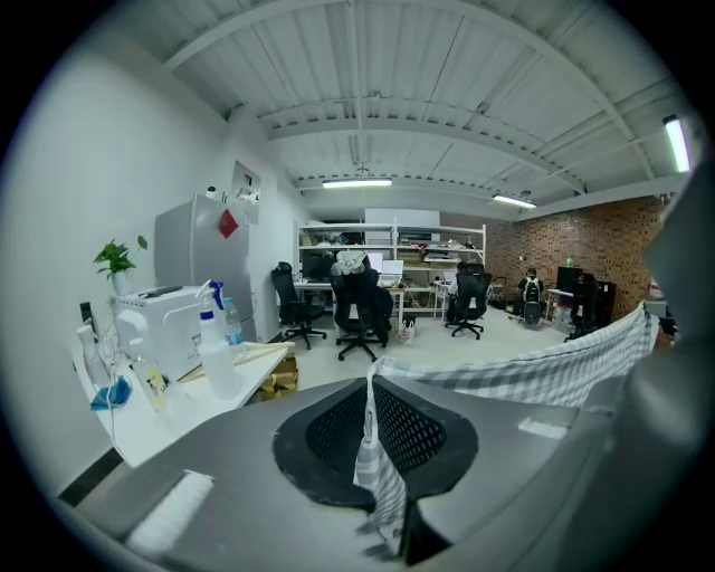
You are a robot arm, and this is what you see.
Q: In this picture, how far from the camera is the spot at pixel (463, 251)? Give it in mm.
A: I'd estimate 3098 millimeters.
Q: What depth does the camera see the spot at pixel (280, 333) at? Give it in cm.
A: The depth is 224.0 centimeters.
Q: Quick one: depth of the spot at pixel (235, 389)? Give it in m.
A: It's about 0.331 meters away.
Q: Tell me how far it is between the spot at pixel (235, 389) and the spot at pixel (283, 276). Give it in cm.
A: About 197.8 centimeters.
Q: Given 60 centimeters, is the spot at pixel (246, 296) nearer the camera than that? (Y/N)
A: N
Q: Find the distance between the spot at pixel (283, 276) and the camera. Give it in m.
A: 2.119 meters.
